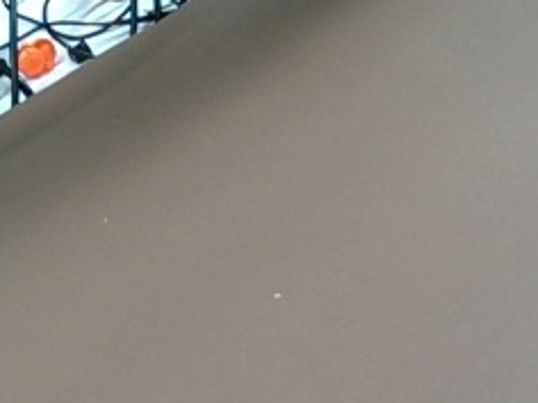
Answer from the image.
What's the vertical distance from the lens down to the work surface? Approximately 298 millimetres.
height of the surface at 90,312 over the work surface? Approximately 0 millimetres.
